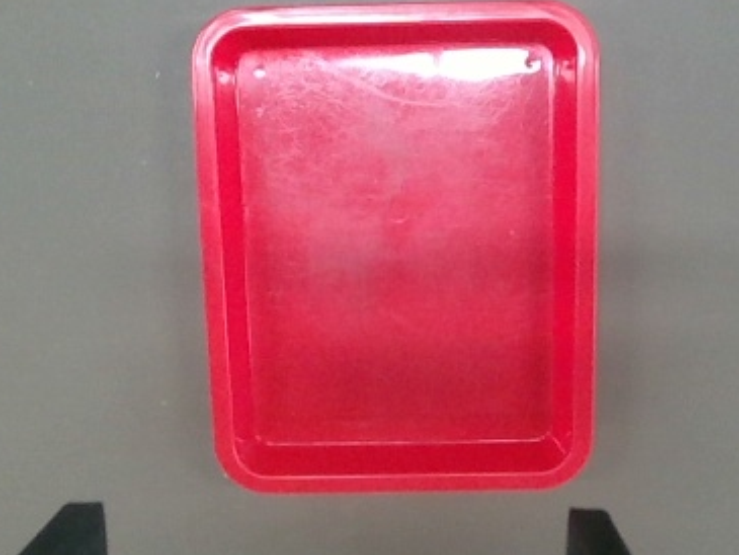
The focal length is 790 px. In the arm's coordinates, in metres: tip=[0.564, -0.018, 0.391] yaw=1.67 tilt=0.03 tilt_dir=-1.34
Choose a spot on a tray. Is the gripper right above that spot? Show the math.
Tray: pixel (397, 154)
Where the gripper would land: (391, 258)
Gap right in the picture ≈ 0.005 m
Gap up in the picture ≈ 0.073 m
Picture right, in the arm's axes = (cos(yaw), sin(yaw)) = (cos(1.67), sin(1.67)) = (-0.099, 0.995)
Picture up, in the arm's axes = (-sin(yaw), cos(yaw)) = (-0.995, -0.099)
Move = gap right × picture right + gap up × picture up = 0.005 × (-0.099, 0.995) + 0.073 × (-0.995, -0.099) = (-0.073, -0.002) m
Goal = tip + move = (0.564, -0.018) + (-0.073, -0.002) = (0.491, -0.020) m
Length of the move = √((-0.073)² + (-0.002)²) = 0.073 m
Lined up (within 0.02 m)? 0.073 ≥ 0.02, so no
